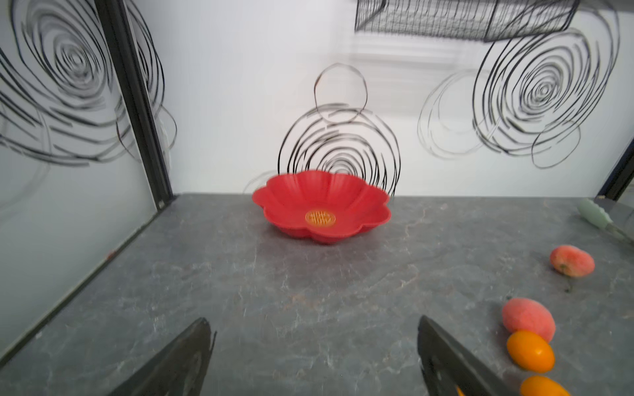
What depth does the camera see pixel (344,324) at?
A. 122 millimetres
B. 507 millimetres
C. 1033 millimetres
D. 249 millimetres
D
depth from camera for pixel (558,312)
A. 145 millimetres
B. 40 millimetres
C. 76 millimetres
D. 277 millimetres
D
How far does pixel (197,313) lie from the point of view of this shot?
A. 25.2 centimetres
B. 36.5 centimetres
A
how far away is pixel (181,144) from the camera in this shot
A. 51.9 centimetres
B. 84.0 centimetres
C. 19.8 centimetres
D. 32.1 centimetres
A
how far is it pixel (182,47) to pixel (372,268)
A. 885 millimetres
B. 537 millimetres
B
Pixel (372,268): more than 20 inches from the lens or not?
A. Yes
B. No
B
